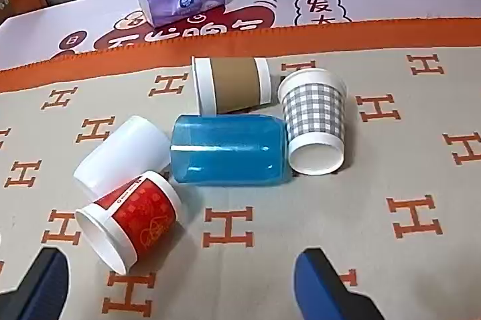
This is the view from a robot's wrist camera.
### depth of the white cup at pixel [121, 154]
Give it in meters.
0.398 meters from the camera.

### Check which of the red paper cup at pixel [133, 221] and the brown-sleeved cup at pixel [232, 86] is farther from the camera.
Looks like the brown-sleeved cup.

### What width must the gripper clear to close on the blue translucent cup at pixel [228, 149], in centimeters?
Looks like 6.8 centimeters.

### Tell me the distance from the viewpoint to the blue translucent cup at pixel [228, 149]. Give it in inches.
I'd estimate 14.7 inches.

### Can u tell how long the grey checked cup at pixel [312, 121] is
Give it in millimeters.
It measures roughly 105 millimeters.

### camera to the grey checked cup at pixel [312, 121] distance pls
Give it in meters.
It's roughly 0.358 meters from the lens.

